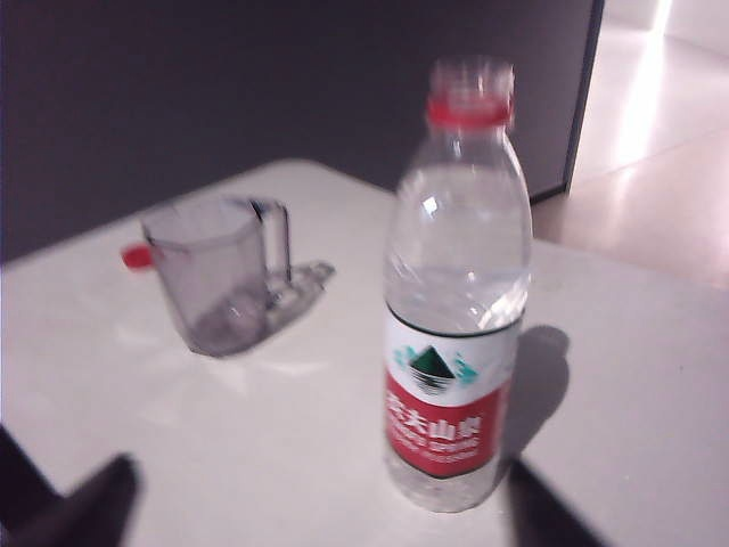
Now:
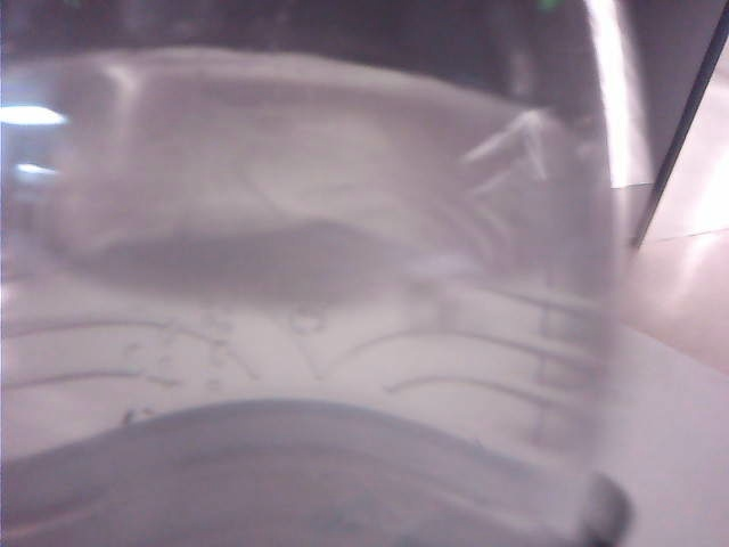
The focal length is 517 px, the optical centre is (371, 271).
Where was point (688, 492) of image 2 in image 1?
[608, 326]
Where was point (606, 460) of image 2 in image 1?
[561, 320]
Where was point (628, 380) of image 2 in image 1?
[566, 276]
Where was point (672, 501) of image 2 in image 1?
[600, 332]
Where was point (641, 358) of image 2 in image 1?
[573, 263]
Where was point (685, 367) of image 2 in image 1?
[600, 263]
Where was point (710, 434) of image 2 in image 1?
[618, 296]
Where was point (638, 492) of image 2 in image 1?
[581, 331]
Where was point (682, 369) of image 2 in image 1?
[598, 264]
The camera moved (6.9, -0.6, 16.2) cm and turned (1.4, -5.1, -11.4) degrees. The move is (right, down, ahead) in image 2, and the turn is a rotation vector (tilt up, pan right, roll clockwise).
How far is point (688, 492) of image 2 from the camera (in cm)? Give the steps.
Match in image 1: (608, 326)
Lens distortion: small
With the camera's turn undone = (608, 326) rotated by (-1.4, 5.1, 11.4) degrees = (649, 394)
Shift in y = 394 - 492 = -98 px
Pixels from centre = 394 - 271 = 123 px
Depth = (focal length * move down - pixels from centre * move ahead) / shift = (517 * (-0.6) - 123 * 16.2) / (-98) = (-310.2 - 1992.6) / (-98) = -2302.8 / (-98) = 23.5 cm
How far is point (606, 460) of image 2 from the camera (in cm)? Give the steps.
Match in image 1: (561, 320)
Lens distortion: small
With the camera's turn undone = (561, 320) rotated by (-1.4, 5.1, 11.4) degrees = (600, 378)
Shift in y = 378 - 460 = -82 px
Pixels from centre = 378 - 271 = 107 px
Depth = (focal length * move down - pixels from centre * move ahead) / shift = (517 * (-0.6) - 107 * 16.2) / (-82) = (-310.2 - 1733.4) / (-82) = -2043.6 / (-82) = 24.9 cm
